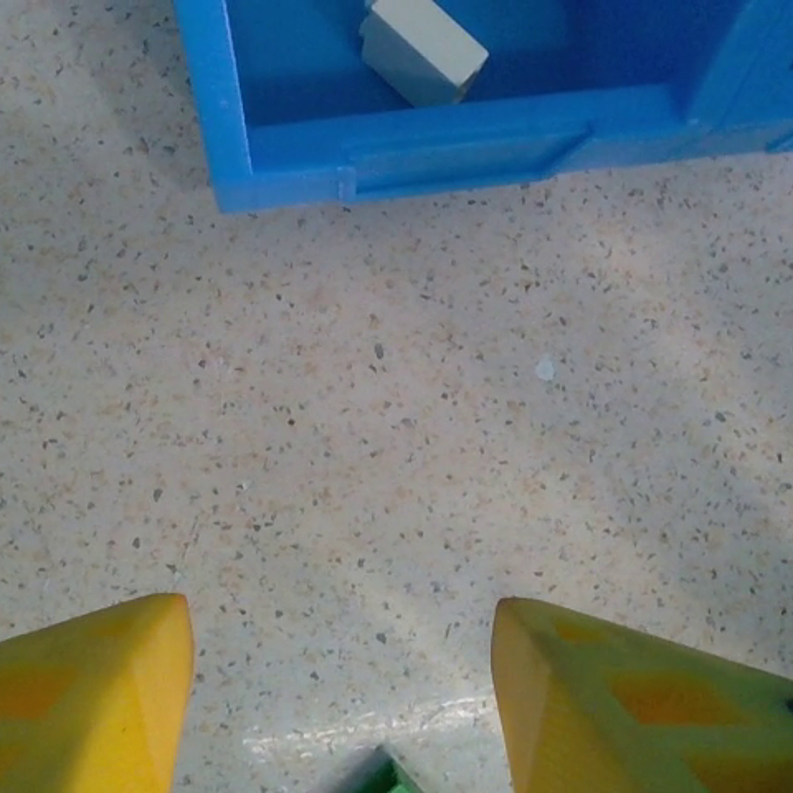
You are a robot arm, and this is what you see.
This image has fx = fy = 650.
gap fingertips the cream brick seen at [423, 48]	7.3 in
